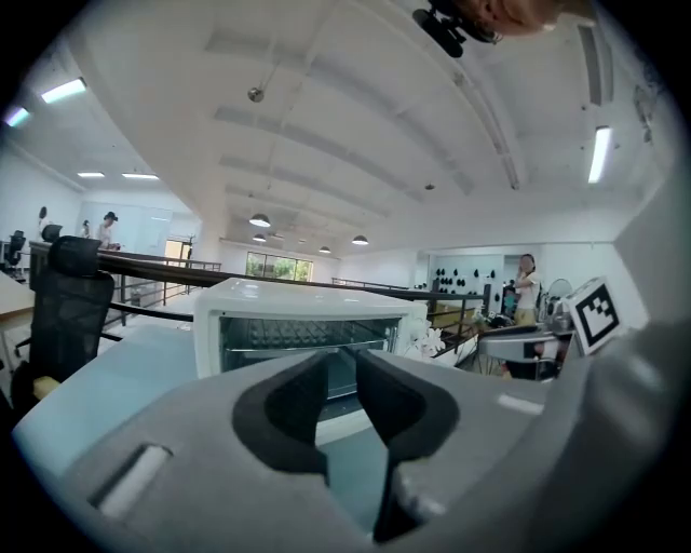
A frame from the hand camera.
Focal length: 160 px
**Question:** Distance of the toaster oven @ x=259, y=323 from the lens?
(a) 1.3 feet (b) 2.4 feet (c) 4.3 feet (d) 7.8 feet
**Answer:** a

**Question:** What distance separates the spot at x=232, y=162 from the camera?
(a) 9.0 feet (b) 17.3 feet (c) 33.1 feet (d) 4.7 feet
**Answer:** a

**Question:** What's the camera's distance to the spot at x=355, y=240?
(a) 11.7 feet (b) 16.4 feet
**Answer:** b

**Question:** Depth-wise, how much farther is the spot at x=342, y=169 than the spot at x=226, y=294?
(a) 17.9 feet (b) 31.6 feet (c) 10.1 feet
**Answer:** c

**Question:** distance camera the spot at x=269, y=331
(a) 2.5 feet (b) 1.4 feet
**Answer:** b

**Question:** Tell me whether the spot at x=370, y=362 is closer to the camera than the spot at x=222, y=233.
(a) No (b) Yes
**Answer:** b

